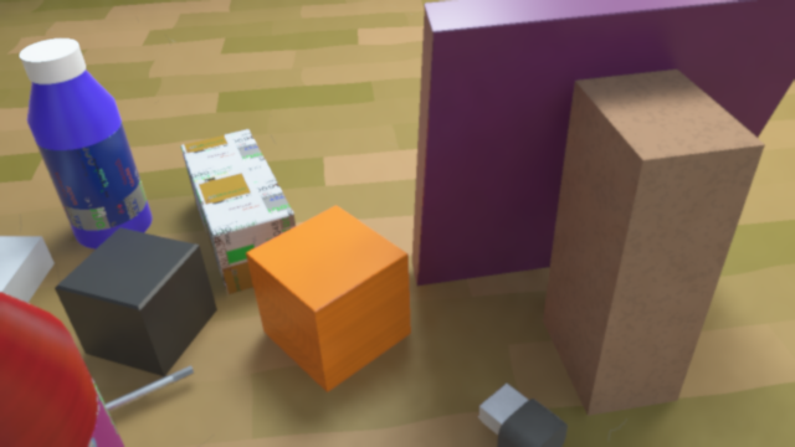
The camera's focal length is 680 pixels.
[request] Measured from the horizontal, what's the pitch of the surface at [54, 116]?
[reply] Approx. 65°
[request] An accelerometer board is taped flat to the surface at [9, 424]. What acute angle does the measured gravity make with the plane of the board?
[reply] Approx. 30°
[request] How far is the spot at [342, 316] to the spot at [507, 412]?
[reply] Approx. 8.5 centimetres
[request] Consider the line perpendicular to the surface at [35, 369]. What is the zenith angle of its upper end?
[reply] Approx. 60°
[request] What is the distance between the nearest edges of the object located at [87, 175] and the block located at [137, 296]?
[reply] Approx. 5.2 centimetres
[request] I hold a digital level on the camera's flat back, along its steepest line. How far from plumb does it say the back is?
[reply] Approx. 38°
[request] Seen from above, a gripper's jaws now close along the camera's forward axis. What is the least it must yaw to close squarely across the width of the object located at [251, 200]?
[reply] Approx. 66°
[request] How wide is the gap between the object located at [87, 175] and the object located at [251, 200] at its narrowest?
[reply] Approx. 2.9 centimetres
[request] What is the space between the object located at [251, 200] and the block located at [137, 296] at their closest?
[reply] Approx. 1.3 centimetres
